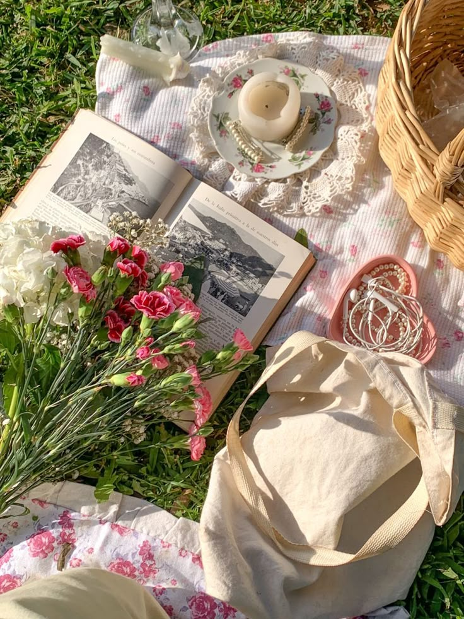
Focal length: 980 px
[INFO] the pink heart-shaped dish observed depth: 43.1 inches
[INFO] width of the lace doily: 8.1 inches
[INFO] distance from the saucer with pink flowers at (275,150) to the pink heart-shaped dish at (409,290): 8.7 inches
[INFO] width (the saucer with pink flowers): 5.8 inches
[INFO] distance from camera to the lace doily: 43.9 inches
